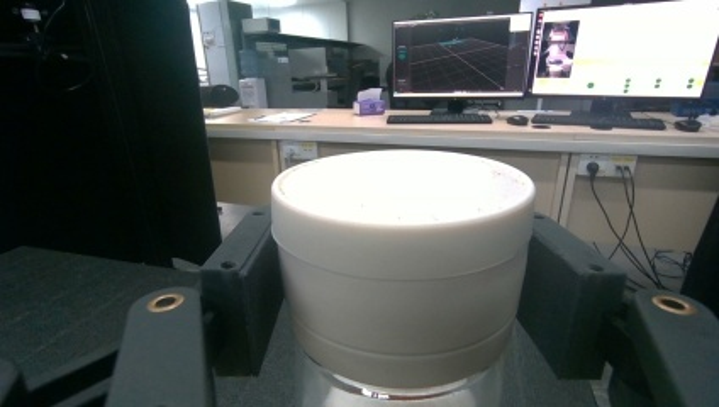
Give the pixel coordinates of a jar. (Use "None" if it's out of view.)

(404,255)

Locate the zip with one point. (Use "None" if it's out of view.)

None

